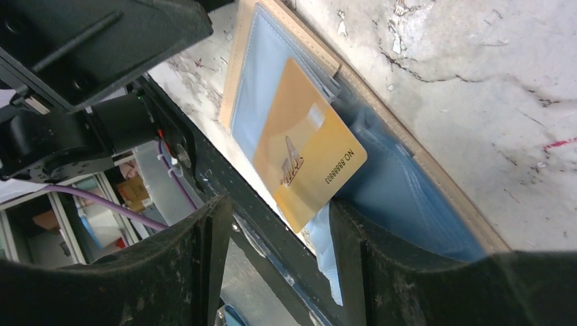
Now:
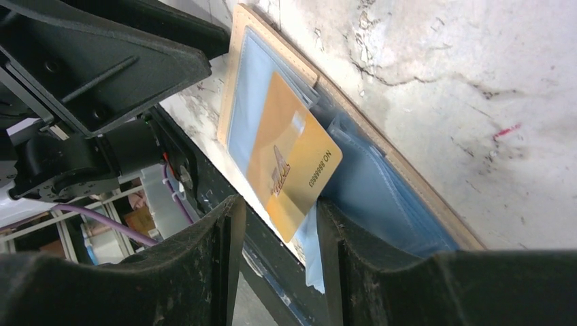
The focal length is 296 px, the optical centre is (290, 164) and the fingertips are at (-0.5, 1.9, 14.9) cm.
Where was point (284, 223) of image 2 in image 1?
[293, 213]
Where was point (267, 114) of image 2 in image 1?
[279, 102]
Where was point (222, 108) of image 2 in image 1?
[225, 90]
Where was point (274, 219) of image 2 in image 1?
[282, 208]
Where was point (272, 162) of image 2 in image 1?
[283, 153]
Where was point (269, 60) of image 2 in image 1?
[284, 44]
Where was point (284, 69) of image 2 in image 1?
[301, 56]
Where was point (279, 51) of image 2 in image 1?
[295, 34]
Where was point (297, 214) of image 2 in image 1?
[309, 207]
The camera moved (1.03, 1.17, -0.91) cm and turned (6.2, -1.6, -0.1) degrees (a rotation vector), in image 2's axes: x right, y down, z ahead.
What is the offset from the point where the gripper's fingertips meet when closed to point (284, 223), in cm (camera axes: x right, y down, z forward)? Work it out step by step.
Same point in image 1: (293, 213)
Lens distortion: small
With the camera's turn undone = (293, 213) rotated by (-6.2, 1.6, 0.1) degrees = (301, 247)
Shift in y = 247 − 223 = 24 px
Pixels from centre = 247 − 164 = 83 px
Depth = (focal length × move down − pixels from centre × move ahead) / shift = (296 × 1.17 − 83 × (-0.91)) / 24 = (346.32 − (-75.53)) / 24 = 421.85 / 24 = 17.6 cm
Right of the camera = (x − centre x) × depth / focal length = (284 − 290) × 17.6 / 296 = -0.4 cm
Down from the camera = (y − centre y) × depth / focal length = (223 − 164) × 17.6 / 296 = 3.5 cm
From the fingertips = (right, down, depth) − fingertips = (-0.4, 3.5, 17.6) − (-0.5, 1.9, 14.9) = (0.1, 1.6, 2.7) cm
Would closing now pinch that exact spot? no
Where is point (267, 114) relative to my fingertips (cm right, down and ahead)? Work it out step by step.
Same point in image 1: (279, 102)
Lens distortion: small
With the camera's turn undone = (279, 102) rotated by (-6.2, 1.6, 0.1) degrees = (287, 135)
Shift in y = 135 − 114 = 21 px
Pixels from centre = 135 − 164 = -29 px
Depth = (focal length × move down − pixels from centre × move ahead) / shift = (296 × 1.17 − (-29) × (-0.91)) / 21 = (346.32 − 26.39) / 21 = 319.93 / 21 = 15.2 cm
Right of the camera = (x − centre x) × depth / focal length = (267 − 290) × 15.2 / 296 = -1.2 cm
Down from the camera = (y − centre y) × depth / focal length = (114 − 164) × 15.2 / 296 = -2.6 cm
From the fingertips = (right, down, depth) − fingertips = (-1.2, -2.6, 15.2) − (-0.5, 1.9, 14.9) = (-0.7, -4.5, 0.3) cm
Would closing now pinch that exact spot? no
